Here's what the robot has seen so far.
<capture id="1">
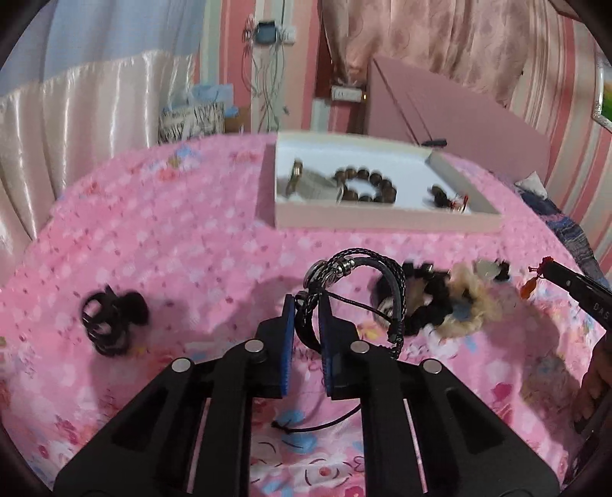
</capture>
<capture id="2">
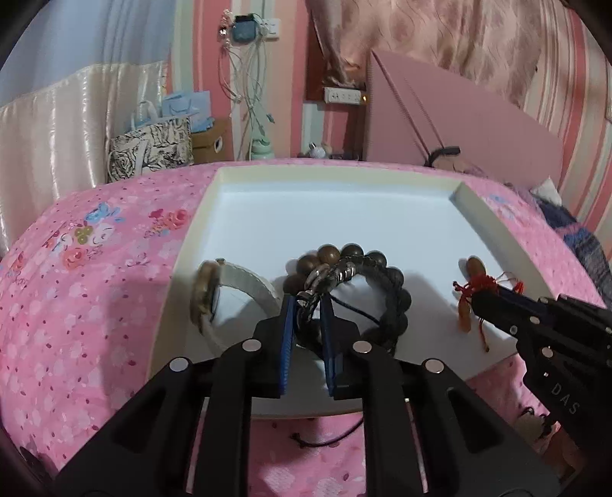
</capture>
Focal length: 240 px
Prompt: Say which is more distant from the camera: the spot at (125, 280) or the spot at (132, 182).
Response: The spot at (132, 182).

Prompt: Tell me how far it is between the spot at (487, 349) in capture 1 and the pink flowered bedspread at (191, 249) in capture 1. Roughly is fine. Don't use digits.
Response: Twenty-nine centimetres.

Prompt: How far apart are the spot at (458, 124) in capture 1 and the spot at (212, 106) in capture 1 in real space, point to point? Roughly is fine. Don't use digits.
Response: One hundred twenty-two centimetres.

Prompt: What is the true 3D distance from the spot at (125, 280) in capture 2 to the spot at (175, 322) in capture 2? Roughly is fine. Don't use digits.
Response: Nine centimetres.

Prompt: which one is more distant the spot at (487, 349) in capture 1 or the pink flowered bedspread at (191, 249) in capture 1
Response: The pink flowered bedspread at (191, 249) in capture 1.

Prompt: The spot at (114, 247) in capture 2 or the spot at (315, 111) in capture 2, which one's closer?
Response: The spot at (114, 247) in capture 2.

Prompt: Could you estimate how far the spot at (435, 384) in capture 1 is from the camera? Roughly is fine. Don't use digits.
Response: Six centimetres.

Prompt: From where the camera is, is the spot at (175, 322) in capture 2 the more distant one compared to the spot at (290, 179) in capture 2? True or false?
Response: False.

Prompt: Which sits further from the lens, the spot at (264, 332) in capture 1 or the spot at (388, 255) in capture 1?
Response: The spot at (388, 255) in capture 1.

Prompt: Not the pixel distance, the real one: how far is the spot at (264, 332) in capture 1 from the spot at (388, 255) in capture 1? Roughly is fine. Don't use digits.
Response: Seventeen centimetres.

